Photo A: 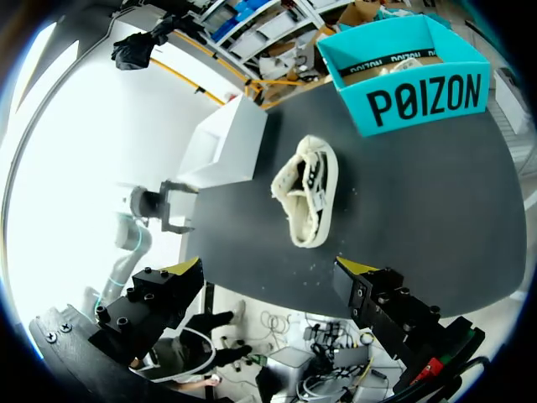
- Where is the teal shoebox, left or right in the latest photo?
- Right
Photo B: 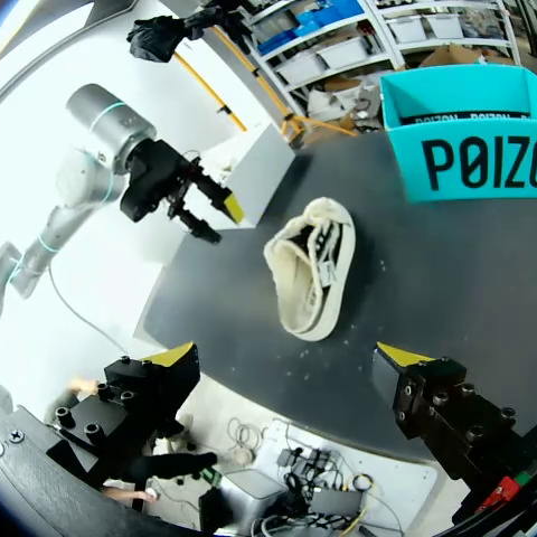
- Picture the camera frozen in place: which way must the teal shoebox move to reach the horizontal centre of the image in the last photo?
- Left
